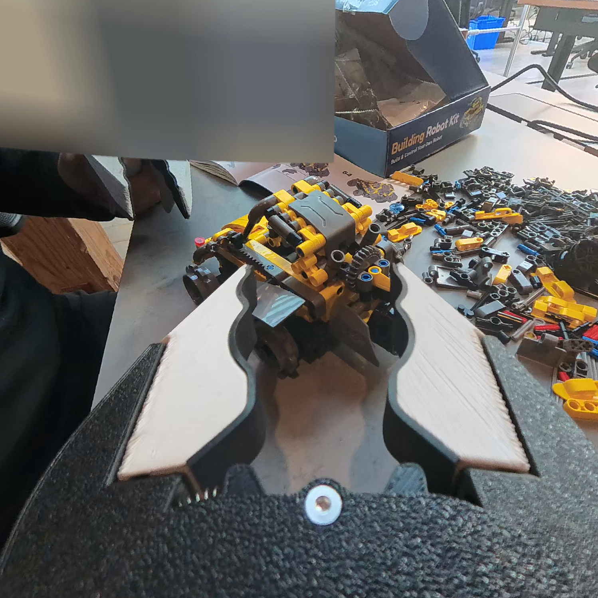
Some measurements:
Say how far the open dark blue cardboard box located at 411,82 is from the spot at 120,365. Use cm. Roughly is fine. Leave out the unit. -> 48
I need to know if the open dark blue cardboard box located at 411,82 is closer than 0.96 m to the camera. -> Yes
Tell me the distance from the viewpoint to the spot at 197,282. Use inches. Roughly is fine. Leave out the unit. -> 9
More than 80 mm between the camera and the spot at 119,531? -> No
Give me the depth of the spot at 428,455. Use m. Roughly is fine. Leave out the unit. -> 0.06
